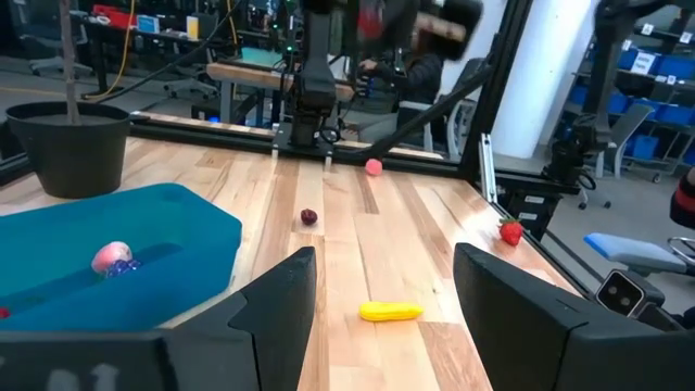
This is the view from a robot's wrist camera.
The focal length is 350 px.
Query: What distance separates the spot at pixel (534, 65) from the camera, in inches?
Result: 166.3 in
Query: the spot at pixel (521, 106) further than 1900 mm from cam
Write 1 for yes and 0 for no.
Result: 1
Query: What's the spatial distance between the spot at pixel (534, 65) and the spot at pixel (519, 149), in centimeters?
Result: 104.9 cm
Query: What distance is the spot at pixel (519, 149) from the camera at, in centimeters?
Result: 466.4 cm
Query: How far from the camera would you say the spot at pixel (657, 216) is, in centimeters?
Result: 377.0 cm
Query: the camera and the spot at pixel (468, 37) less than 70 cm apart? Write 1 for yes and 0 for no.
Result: 1
